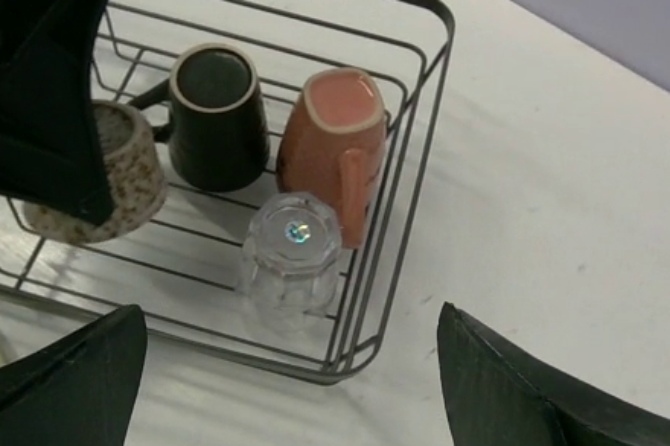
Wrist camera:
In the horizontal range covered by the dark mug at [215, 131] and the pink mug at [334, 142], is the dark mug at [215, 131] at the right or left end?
left
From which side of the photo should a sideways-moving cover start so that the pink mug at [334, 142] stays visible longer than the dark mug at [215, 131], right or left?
left
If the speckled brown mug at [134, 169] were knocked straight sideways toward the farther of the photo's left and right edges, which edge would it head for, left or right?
right
